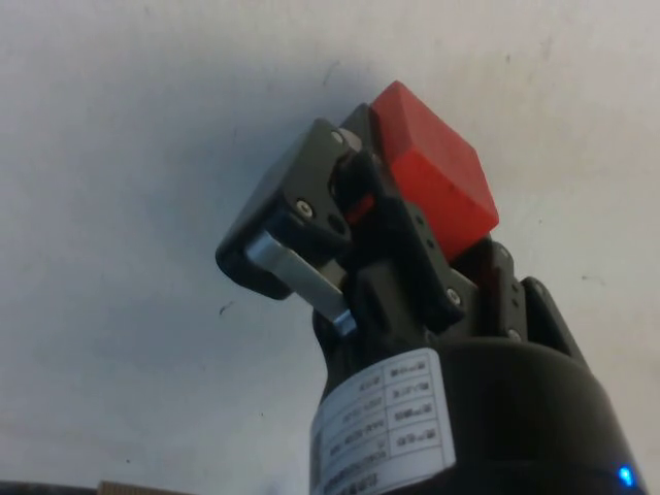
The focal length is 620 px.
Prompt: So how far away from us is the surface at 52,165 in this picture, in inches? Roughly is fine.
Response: 13 in

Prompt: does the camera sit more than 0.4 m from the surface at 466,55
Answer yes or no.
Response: no

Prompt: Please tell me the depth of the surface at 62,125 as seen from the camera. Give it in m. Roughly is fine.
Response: 0.31 m

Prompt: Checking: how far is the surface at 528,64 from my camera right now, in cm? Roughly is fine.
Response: 29 cm

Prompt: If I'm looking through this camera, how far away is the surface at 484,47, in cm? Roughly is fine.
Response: 29 cm

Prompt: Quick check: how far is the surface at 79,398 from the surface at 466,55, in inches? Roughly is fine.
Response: 14 in

